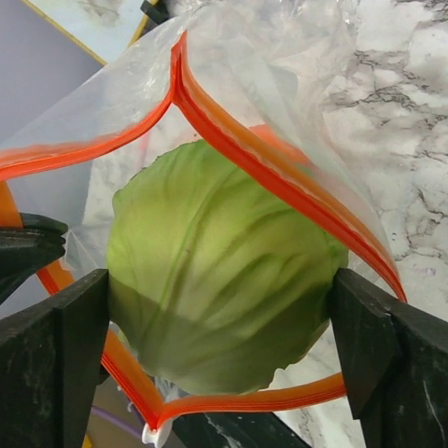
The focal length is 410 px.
How far off is the cabbage at pixel column 222, row 261 from the hand's fingertips? [mm] Digits only.

30

